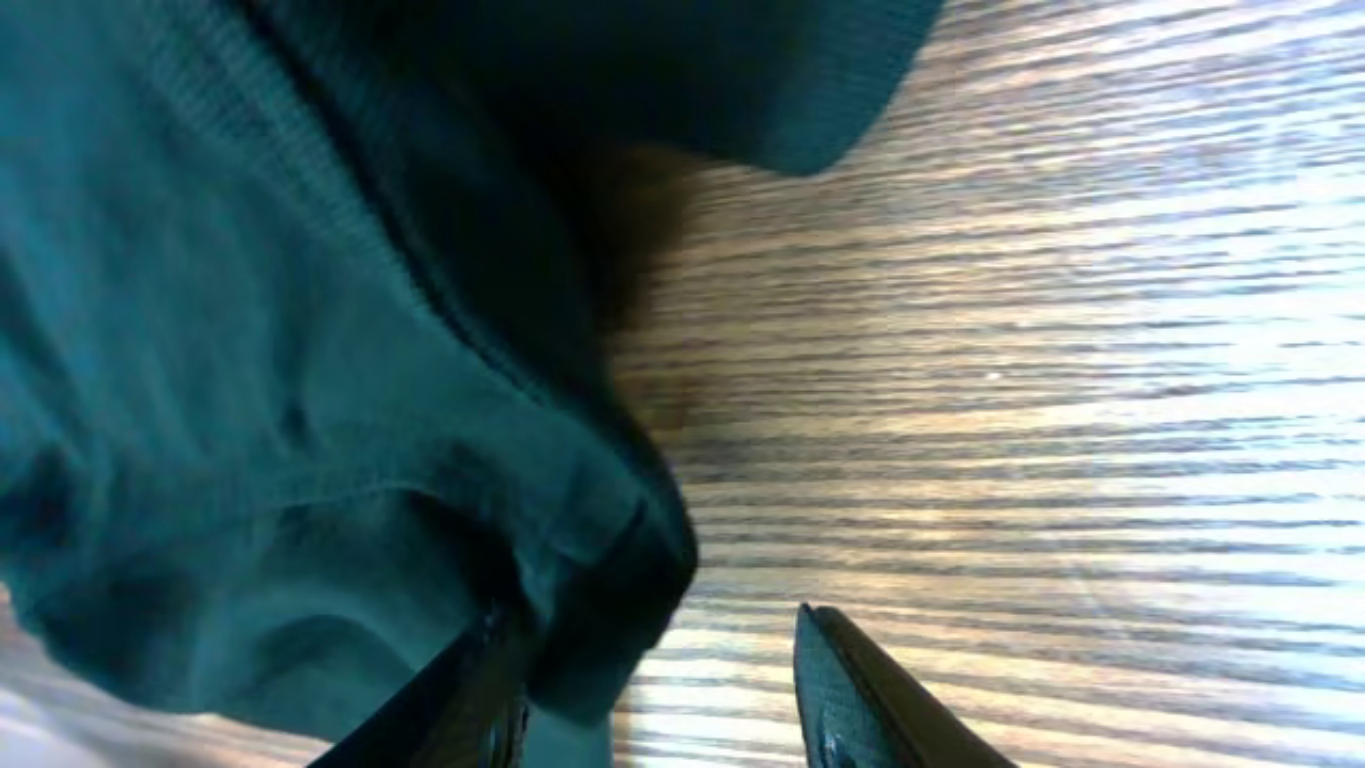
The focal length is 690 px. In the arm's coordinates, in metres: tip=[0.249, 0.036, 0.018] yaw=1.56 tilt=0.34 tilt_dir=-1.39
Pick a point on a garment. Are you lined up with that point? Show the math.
Garment: at (329, 455)
Spot straight below the gripper: (733, 504)
Offset right in the picture ≈ -0.084 m
Offset up in the picture ≈ -0.006 m (as if seen from straight overhead; perspective puts the point's pixel above the landing spot)
Picture right, in the arm's axes = (cos(yaw), sin(yaw)) = (cos(1.56), sin(1.56)) = (0.011, 1.000)
Picture up, in the arm's axes = (-sin(yaw), cos(yaw)) = (-1.000, 0.011)
Move = offset right × picture right + offset up × picture up = -0.084 × (0.011, 1.000) + (-0.006) × (-1.000, 0.011) = (0.005, -0.084) m
Target = tip + move = (0.249, 0.036) + (0.005, -0.084) = (0.254, -0.048) m
Length of the move = √(0.005² + (-0.084)²) = 0.084 m
Lined up (within 0.02 m)? 0.084 ≥ 0.02, so no
